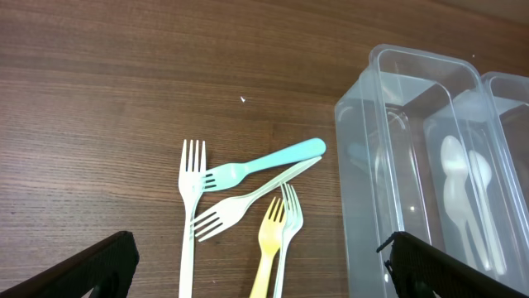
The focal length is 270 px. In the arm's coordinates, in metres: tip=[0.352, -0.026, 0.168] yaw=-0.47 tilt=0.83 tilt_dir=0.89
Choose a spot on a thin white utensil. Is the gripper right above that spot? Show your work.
Thin white utensil: pixel (223, 215)
Going straight down, the gripper lands at: (219, 245)
Gap right in the image ≈ 0.003 m
Gap up in the image ≈ 0.028 m
Image right, in the arm's axes = (cos(yaw), sin(yaw)) = (cos(-0.47), sin(-0.47)) = (0.892, -0.453)
Image up, in the arm's axes = (-sin(yaw), cos(yaw)) = (0.453, 0.892)
Move = gap right × image right + gap up × image up = 0.003 × (0.892, -0.453) + 0.028 × (0.453, 0.892) = (0.015, 0.024) m
Target = tip + move = (0.352, -0.026) + (0.015, 0.024) = (0.367, -0.002) m
Length of the move = √(0.015² + 0.024²) = 0.028 m
Lined up (within 0.02 m)? 0.028 ≥ 0.02, so no
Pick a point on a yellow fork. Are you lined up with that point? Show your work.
Yellow fork: pixel (273, 224)
Going straight down, the gripper lands at: (219, 245)
Gap right in the image ≈ 0.054 m
Gap up in the image ≈ 0.021 m
Image right, in the arm's axes = (cos(yaw), sin(yaw)) = (cos(-0.47), sin(-0.47)) = (0.892, -0.453)
Image up, in the arm's axes = (-sin(yaw), cos(yaw)) = (0.453, 0.892)
Move = gap right × image right + gap up × image up = 0.054 × (0.892, -0.453) + 0.021 × (0.453, 0.892) = (0.058, -0.006) m
Target = tip + move = (0.352, -0.026) + (0.058, -0.006) = (0.410, -0.032) m
Length of the move = √(0.058² + (-0.006)²) = 0.058 m
Lined up (within 0.02 m)? 0.058 ≥ 0.02, so no
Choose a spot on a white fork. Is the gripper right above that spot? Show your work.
White fork: pixel (190, 181)
Going straight down, the gripper lands at: (219, 245)
Gap right in the image ≈ -0.033 m
Gap up in the image ≈ 0.061 m
Image right, in the arm's axes = (cos(yaw), sin(yaw)) = (cos(-0.47), sin(-0.47)) = (0.892, -0.453)
Image up, in the arm's axes = (-sin(yaw), cos(yaw)) = (0.453, 0.892)
Move = gap right × image right + gap up × image up = -0.033 × (0.892, -0.453) + 0.061 × (0.453, 0.892) = (-0.002, 0.069) m
Target = tip + move = (0.352, -0.026) + (-0.002, 0.069) = (0.350, 0.043) m
Length of the move = √((-0.002)² + 0.069²) = 0.069 m
Lined up (within 0.02 m)? 0.069 ≥ 0.02, so no
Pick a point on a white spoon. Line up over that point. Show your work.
White spoon: pixel (458, 207)
Going straight down, the gripper lands at: (219, 245)
Gap right in the image ≈ 0.273 m
Gap up in the image ≈ 0.044 m
Image right, in the arm's axes = (cos(yaw), sin(yaw)) = (cos(-0.47), sin(-0.47)) = (0.892, -0.453)
Image up, in the arm's axes = (-sin(yaw), cos(yaw)) = (0.453, 0.892)
Move = gap right × image right + gap up × image up = 0.273 × (0.892, -0.453) + 0.044 × (0.453, 0.892) = (0.263, -0.084) m
Target = tip + move = (0.352, -0.026) + (0.263, -0.084) = (0.615, -0.110) m
Length of the move = √(0.263² + (-0.084)²) = 0.276 m
Lined up to begin with (within 0.02 m)? 0.276 ≥ 0.02, so no
